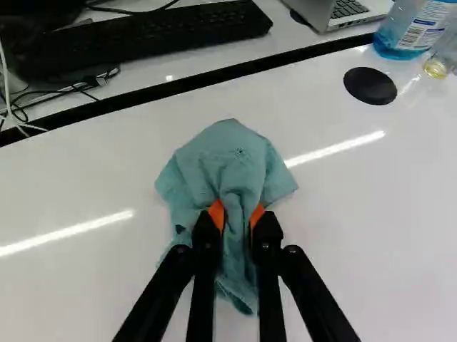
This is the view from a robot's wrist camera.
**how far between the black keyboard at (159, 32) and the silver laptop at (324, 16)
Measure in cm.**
As the crow flies, the black keyboard at (159, 32) to the silver laptop at (324, 16) is 29.4 centimetres.

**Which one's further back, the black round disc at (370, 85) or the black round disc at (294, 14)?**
Of the black round disc at (370, 85) and the black round disc at (294, 14), the one with the larger depth is the black round disc at (294, 14).

